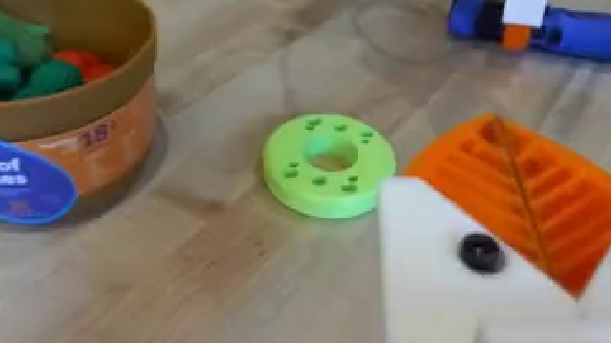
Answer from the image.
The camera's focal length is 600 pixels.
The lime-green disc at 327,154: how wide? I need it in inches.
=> 3.4 in
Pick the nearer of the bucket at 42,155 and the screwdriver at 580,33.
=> the bucket
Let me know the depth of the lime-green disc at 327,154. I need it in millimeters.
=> 418 mm
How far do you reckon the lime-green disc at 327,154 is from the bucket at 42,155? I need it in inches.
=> 7.1 in
